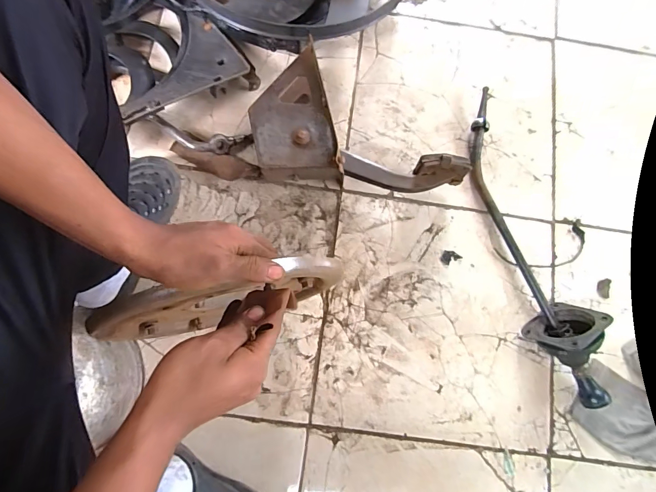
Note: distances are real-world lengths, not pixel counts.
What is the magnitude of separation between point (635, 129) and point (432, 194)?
41.8 cm

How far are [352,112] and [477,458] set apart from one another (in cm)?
64.2

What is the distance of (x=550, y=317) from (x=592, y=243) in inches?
6.35

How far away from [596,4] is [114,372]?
1087 mm

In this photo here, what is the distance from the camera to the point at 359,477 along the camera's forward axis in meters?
0.600

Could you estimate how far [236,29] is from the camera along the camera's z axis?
67.4 cm

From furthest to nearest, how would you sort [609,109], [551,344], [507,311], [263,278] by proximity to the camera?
1. [609,109]
2. [507,311]
3. [551,344]
4. [263,278]

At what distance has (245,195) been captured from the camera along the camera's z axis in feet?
2.251

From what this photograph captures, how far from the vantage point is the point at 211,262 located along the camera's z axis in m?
0.321

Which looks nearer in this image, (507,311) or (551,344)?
(551,344)

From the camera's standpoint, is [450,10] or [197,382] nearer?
[197,382]

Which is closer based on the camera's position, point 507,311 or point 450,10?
point 507,311

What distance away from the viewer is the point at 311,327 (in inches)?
25.38

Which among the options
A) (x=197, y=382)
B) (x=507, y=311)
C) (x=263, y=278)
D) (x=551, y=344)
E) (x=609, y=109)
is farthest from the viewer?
(x=609, y=109)

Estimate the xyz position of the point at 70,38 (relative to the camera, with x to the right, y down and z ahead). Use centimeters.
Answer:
(-21.7, -17.4, 31.8)

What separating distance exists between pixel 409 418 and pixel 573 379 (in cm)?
28.3

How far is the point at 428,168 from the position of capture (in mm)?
630

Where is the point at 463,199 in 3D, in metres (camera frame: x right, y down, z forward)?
(0.247, -0.084, 0.689)

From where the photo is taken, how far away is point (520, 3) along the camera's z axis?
0.767 m

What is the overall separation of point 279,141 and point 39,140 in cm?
39.9

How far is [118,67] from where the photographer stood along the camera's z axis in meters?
0.684

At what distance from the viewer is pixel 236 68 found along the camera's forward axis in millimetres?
682

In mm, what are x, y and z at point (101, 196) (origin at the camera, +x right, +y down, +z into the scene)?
(-175, -39, 292)
